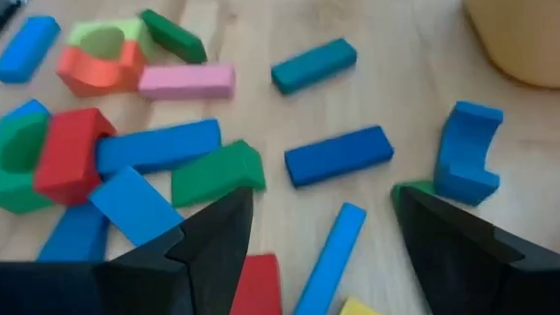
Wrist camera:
Which of the two, the red block near 68,178 or the blue bar near 317,297, is closer to the gripper's fingertips right now?
Options: the blue bar | the red block
Answer:
the blue bar
which way sideways does the pink bar near 185,81 need to go in the picture to line up with the gripper?
Options: left | right
Answer:
right
Against the blue bar near 317,297, is the pink bar near 185,81 down or up in the picture?
Options: up | down
Answer:
up
Suppose the pink bar near 185,81 doesn't move. Would the blue bar near 317,297 have to travel farther from the camera or closer to the camera to reach it?
Options: farther | closer
Answer:
farther
